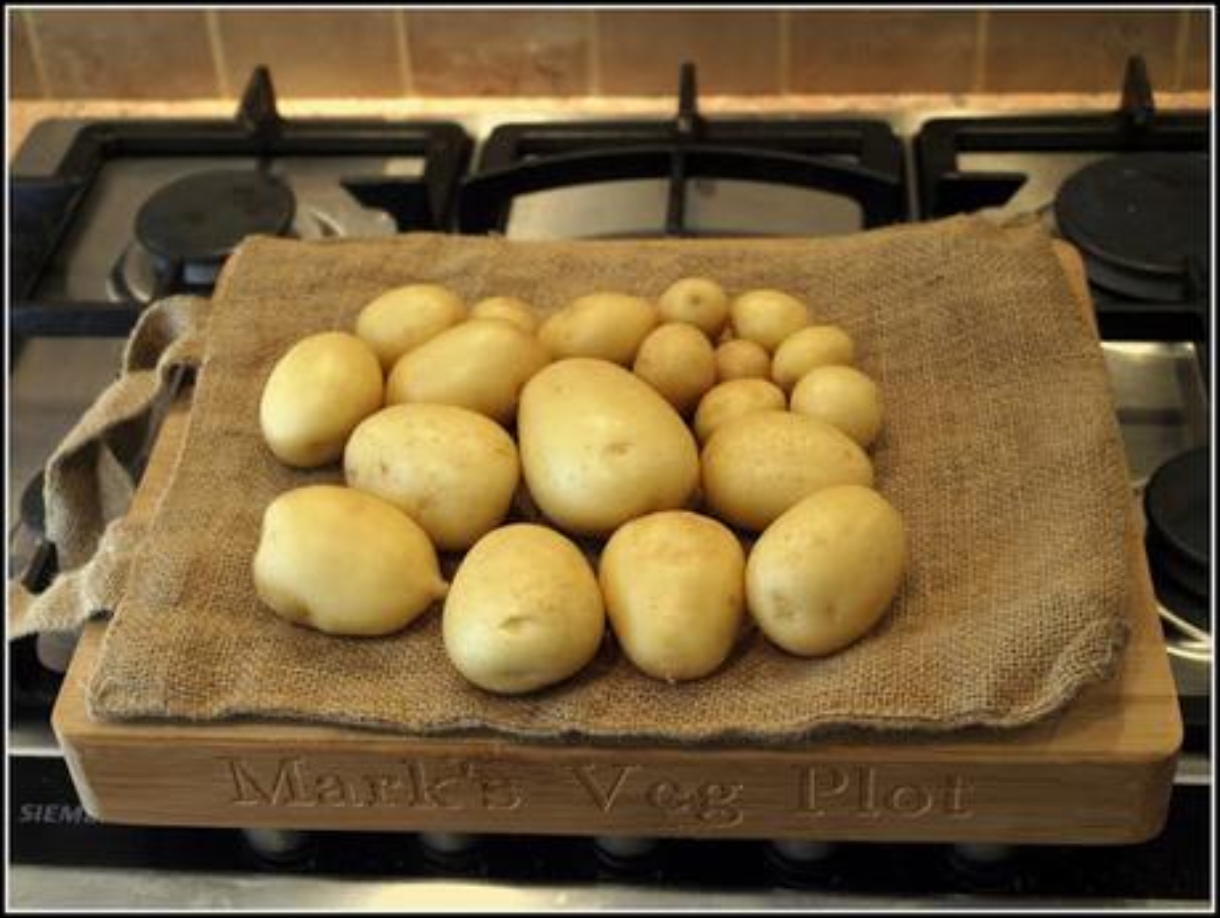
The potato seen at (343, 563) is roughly 2 inches across.
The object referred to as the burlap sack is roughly 15 inches long.
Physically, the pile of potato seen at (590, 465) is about 9 inches in length.
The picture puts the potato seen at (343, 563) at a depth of 38 inches.
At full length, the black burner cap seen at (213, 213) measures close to 3 inches.
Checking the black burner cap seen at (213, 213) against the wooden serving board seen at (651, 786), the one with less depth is the wooden serving board.
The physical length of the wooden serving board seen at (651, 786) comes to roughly 15 inches.
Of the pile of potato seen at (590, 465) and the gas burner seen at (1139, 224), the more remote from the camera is the gas burner.
